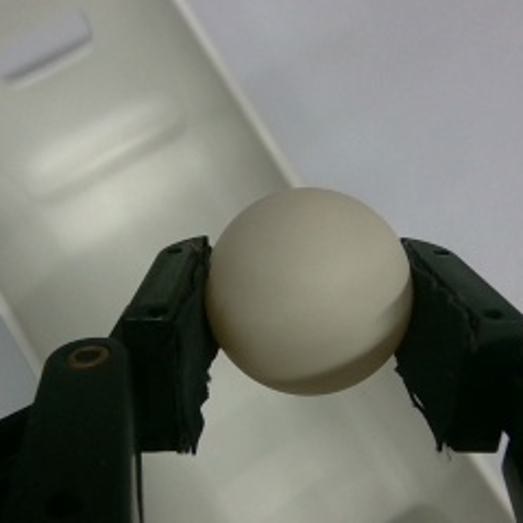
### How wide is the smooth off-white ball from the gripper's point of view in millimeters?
39

